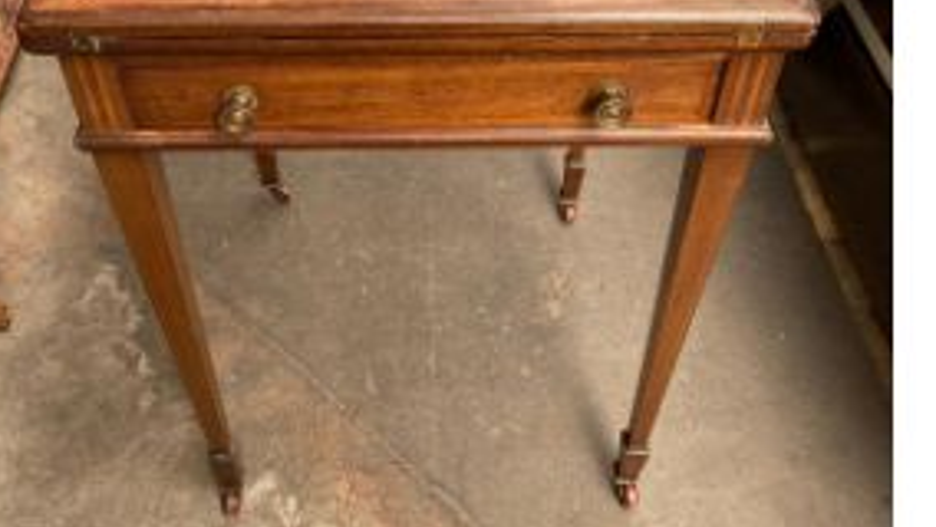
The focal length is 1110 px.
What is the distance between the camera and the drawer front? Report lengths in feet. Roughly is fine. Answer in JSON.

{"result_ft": 3}

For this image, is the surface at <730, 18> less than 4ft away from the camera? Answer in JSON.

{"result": true}

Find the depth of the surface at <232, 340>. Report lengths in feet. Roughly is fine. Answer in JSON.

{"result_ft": 5}

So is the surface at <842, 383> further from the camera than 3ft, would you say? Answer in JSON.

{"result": true}

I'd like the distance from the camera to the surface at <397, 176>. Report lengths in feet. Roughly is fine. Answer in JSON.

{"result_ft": 5}

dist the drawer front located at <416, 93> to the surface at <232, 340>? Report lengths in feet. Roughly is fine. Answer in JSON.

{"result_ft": 2}

